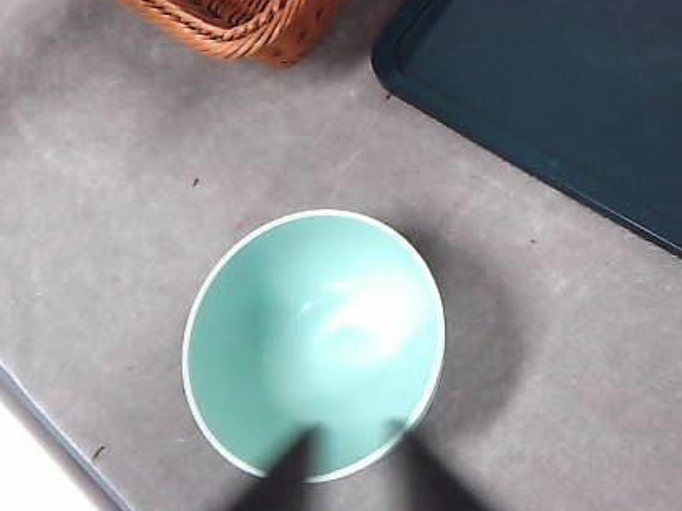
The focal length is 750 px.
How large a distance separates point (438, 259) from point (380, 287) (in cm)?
3.2

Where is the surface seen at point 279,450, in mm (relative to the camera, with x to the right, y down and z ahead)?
(-27, 86, 327)

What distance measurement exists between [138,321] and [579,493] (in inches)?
9.66

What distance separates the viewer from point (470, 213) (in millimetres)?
374

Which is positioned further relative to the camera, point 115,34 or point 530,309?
point 115,34

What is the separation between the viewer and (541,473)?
321mm

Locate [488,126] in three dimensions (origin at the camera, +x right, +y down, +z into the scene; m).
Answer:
(0.075, -0.066, 0.381)

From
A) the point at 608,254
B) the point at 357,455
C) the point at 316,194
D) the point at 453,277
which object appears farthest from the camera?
the point at 316,194

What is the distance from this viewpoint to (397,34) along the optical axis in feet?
1.376

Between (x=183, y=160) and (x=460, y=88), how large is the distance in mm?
168

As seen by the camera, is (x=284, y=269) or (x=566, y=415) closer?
(x=566, y=415)

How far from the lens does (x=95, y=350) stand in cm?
42.0

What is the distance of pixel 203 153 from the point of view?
443 mm

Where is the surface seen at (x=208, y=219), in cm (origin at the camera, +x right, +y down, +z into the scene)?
(-7.5, -2.0, 42.6)

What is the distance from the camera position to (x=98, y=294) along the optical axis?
432 mm

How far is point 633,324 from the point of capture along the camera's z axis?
33.0cm

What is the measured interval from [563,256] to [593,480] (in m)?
0.102

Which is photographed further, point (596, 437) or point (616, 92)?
point (616, 92)

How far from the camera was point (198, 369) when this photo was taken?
32.7cm

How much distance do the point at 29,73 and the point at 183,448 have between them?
291 mm

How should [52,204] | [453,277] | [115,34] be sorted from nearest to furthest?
[453,277], [52,204], [115,34]

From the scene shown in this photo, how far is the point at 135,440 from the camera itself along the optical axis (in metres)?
0.392

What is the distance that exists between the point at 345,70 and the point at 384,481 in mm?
228
